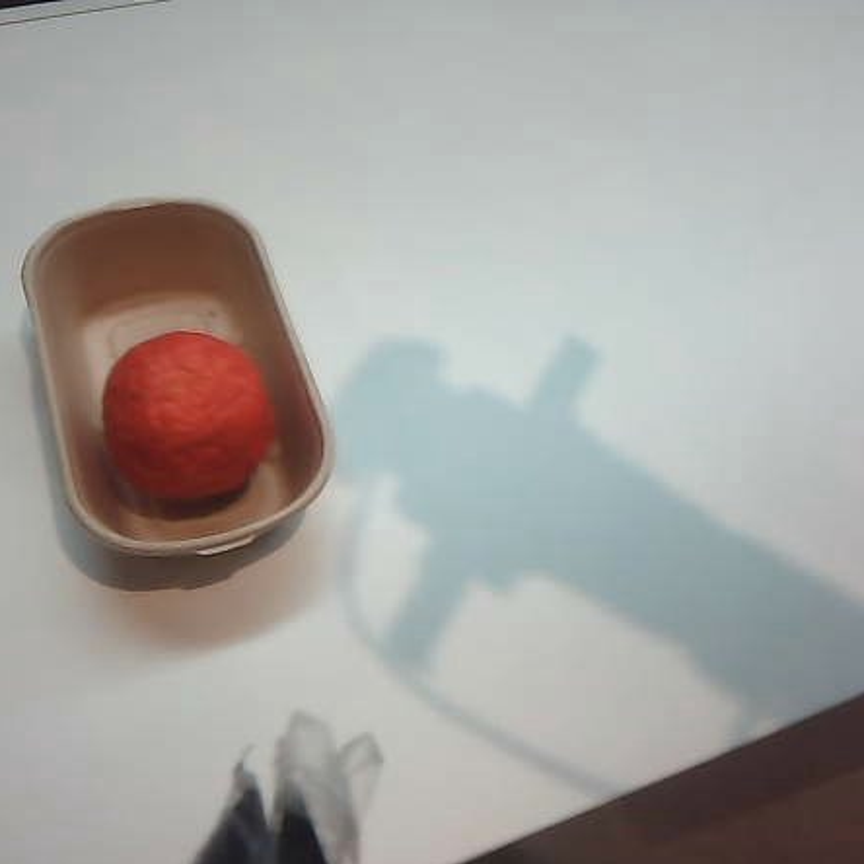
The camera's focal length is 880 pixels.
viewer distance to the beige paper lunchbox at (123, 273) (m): 0.458
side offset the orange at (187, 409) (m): 0.062 left
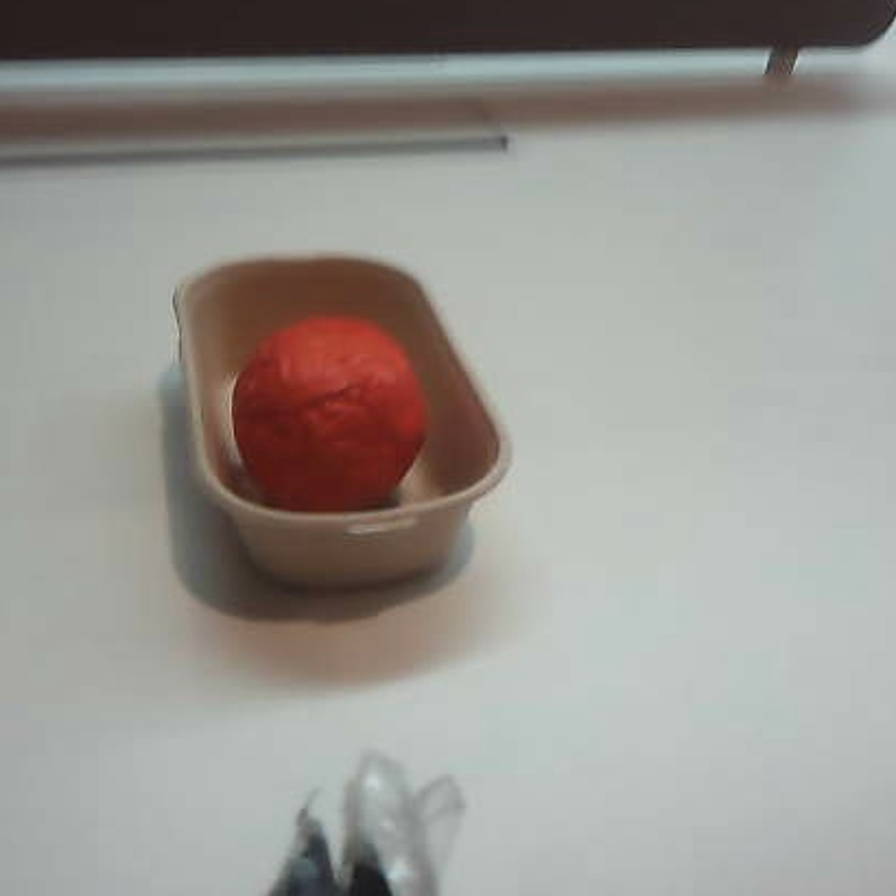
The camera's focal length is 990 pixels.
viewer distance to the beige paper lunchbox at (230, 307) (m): 0.457
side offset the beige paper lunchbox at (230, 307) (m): 0.087 left
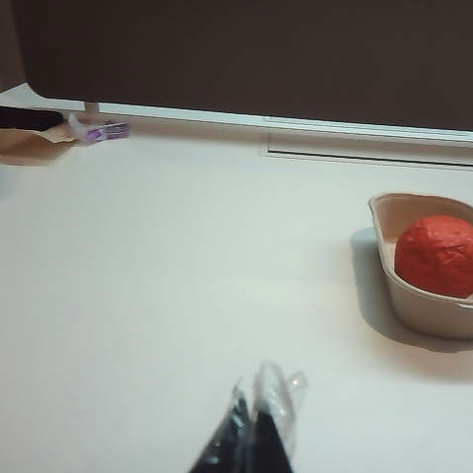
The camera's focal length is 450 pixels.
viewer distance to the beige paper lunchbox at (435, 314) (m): 0.332
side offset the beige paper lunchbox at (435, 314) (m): 0.112 right
